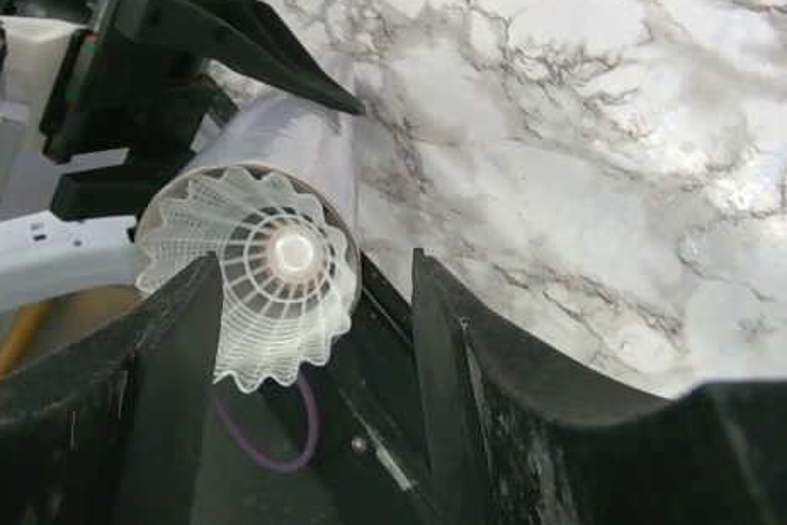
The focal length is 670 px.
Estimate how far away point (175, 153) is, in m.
0.356
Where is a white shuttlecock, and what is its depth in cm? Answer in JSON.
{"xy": [288, 260], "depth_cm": 20.6}
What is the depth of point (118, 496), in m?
0.078
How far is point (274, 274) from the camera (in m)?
0.207
